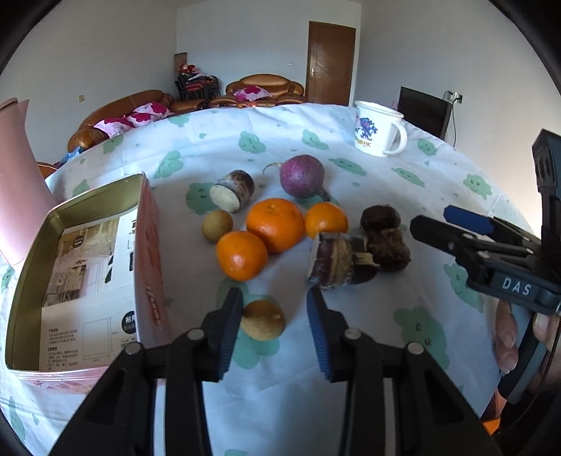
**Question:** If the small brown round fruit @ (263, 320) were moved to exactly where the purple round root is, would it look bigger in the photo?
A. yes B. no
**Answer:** B. no

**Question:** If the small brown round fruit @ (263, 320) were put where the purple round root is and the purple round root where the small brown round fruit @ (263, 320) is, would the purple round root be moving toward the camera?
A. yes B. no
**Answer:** A. yes

